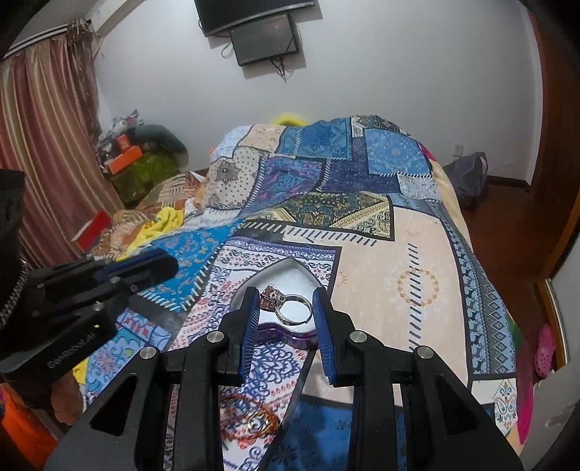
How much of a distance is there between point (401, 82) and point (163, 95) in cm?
173.4

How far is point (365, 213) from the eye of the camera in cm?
32.7

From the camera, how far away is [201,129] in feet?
4.977

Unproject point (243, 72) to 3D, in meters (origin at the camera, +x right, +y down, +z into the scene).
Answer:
(-0.255, -1.105, 1.164)

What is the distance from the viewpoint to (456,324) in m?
0.176

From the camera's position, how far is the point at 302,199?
14.96 inches

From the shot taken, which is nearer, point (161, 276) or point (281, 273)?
point (161, 276)

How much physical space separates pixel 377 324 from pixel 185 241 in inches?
13.20

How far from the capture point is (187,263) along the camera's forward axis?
34.7 cm

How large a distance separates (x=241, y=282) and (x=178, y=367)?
21.2 centimetres

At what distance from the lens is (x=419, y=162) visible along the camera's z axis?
21.41 inches

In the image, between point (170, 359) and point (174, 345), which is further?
point (174, 345)

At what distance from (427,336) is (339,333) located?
0.564 feet

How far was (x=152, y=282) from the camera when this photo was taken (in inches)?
4.80

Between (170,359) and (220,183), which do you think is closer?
(170,359)

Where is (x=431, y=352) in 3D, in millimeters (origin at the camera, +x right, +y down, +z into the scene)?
(55, 42, 62)

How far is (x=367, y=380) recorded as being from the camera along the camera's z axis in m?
0.056

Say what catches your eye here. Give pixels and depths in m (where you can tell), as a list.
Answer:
- silver ring (290, 308)
- bag (468, 178): 0.958 m
- bedspread (381, 275): 0.253 m
